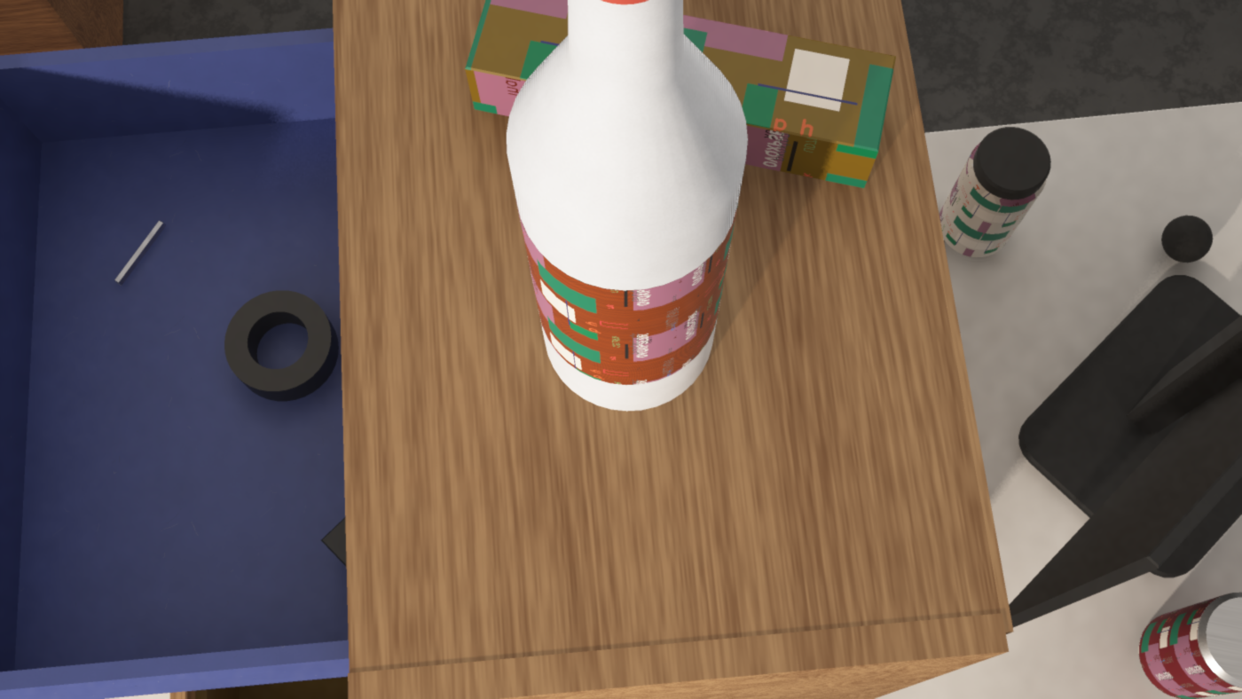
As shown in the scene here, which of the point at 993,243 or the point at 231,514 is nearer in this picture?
the point at 231,514

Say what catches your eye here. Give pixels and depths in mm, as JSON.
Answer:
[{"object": "jar", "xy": [994, 191], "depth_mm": 1017}]

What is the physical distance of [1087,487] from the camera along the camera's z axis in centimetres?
106.0

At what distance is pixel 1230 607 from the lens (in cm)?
92.0

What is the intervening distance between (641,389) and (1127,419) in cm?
66.2

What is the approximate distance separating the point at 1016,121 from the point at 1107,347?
1147 millimetres

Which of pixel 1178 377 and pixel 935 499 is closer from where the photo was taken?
pixel 935 499

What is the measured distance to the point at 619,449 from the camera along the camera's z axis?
22.73 inches

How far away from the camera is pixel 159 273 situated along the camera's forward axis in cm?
73.0

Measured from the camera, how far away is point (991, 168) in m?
1.02

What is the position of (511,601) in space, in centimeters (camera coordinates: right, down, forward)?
(-4.6, 10.6, 55.7)

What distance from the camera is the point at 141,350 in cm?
71.6

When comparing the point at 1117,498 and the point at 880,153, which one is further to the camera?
the point at 1117,498

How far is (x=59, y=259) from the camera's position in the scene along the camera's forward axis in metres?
0.73

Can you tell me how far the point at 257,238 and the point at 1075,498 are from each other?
0.68 meters

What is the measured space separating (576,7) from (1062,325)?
2.856 ft

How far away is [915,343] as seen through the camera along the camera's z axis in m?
0.59

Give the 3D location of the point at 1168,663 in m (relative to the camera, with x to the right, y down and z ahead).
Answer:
(0.401, 0.230, 0.972)
